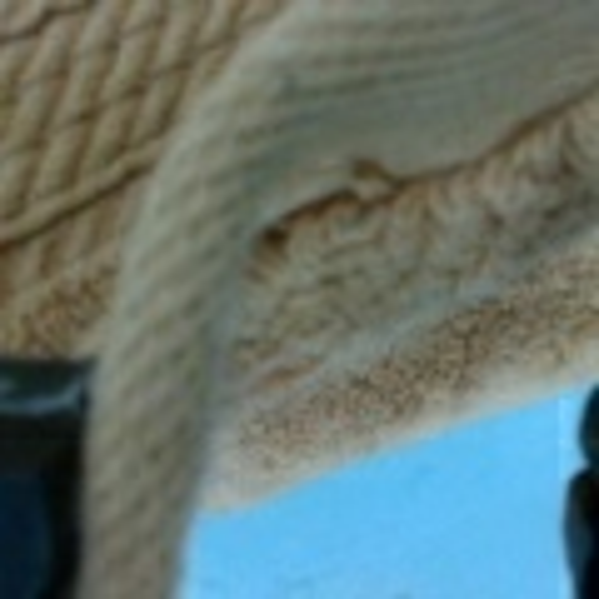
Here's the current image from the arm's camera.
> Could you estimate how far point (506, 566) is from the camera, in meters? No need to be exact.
Approximately 0.19 m.
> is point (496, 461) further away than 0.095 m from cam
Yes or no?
Yes.
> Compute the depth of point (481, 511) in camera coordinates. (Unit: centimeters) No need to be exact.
Approximately 18 cm.
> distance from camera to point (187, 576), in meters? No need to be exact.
Approximately 0.19 m.
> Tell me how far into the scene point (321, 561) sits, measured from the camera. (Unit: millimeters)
Approximately 186 mm.
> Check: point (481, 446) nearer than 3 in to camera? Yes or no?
No.
